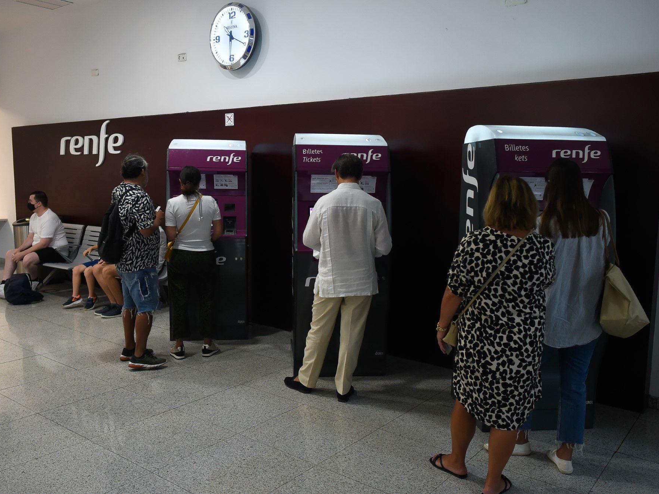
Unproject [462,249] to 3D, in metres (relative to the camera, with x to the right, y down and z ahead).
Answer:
(0.54, 0.01, 2.18)

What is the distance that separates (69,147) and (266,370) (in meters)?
4.79

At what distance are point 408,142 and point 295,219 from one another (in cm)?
109

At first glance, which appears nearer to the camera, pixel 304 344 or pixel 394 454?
pixel 394 454

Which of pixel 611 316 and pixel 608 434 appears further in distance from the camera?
pixel 608 434

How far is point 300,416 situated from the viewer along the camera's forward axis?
316 centimetres

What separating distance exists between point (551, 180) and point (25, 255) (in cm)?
599

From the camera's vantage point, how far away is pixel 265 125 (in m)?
4.96

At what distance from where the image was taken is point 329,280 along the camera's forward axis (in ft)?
10.7

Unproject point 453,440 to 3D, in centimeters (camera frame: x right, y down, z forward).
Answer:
(58, 91, 250)

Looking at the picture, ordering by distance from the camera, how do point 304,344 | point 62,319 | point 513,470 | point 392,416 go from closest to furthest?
point 513,470, point 392,416, point 304,344, point 62,319

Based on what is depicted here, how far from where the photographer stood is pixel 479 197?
2970mm

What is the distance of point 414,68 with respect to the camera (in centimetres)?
414

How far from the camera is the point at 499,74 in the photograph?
3.74 metres

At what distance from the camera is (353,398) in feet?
11.4

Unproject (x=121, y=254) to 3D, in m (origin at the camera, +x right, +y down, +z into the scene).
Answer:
(-1.40, 0.05, 3.62)

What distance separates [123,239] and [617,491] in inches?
124

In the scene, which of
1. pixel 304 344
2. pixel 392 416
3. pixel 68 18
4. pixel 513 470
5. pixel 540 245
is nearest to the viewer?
pixel 540 245

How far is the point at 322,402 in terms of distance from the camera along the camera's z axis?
3387 millimetres

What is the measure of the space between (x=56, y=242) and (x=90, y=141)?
1356 millimetres

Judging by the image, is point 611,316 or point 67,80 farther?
point 67,80

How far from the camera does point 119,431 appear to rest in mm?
2951

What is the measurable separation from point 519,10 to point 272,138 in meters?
2.31
